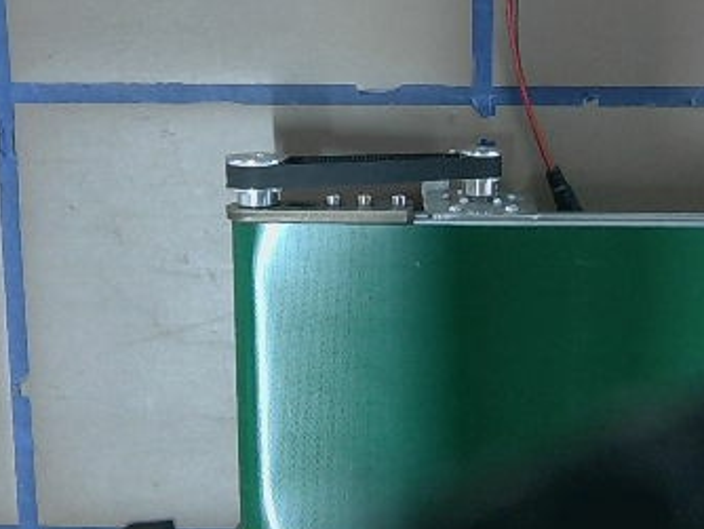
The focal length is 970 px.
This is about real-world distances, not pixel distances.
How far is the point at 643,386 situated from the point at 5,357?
1.077 feet

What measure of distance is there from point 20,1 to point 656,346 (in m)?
0.35

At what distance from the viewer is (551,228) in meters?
0.42

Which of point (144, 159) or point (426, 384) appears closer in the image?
point (426, 384)

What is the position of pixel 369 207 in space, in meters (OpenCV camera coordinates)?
(0.008, -0.025, 0.433)

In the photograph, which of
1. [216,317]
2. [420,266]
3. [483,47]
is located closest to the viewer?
[420,266]

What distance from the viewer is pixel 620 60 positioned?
1.545ft

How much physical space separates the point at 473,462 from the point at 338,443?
0.203 ft

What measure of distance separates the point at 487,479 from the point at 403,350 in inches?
2.83

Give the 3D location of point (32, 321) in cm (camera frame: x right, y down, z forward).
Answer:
(-16.8, 2.9, 52.6)

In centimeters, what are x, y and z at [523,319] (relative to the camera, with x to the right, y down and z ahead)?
(7.6, 2.4, 43.3)

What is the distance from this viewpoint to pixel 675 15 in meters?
0.46

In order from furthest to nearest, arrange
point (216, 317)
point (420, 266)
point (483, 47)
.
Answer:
point (216, 317), point (483, 47), point (420, 266)

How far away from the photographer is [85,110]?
19.47 inches

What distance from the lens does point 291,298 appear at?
0.44m

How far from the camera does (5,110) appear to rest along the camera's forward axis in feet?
1.63

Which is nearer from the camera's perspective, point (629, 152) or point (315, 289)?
point (315, 289)

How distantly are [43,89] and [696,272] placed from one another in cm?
32.8

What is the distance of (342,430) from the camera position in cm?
45.0

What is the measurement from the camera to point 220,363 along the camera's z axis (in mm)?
525

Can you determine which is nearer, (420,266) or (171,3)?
(420,266)

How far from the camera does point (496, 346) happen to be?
1.431ft

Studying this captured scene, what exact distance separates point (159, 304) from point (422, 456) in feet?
0.54
